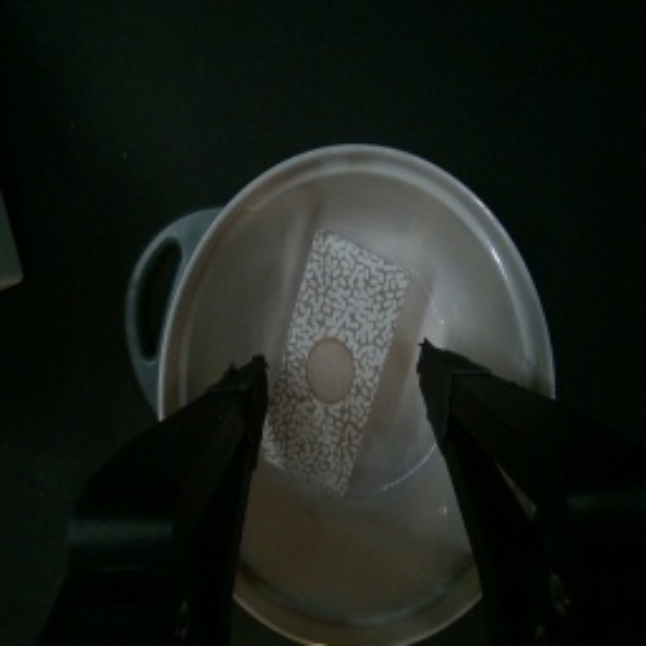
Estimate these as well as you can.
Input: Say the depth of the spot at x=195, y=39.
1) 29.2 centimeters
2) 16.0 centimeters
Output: 2) 16.0 centimeters
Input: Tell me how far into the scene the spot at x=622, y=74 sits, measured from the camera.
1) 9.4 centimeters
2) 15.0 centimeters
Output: 2) 15.0 centimeters
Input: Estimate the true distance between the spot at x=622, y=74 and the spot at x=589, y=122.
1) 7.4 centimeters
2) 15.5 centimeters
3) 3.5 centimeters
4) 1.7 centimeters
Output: 4) 1.7 centimeters
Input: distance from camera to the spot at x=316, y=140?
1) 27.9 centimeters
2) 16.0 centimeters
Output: 2) 16.0 centimeters
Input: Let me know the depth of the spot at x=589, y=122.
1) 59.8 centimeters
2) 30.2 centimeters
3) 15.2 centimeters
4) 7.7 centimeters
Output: 3) 15.2 centimeters
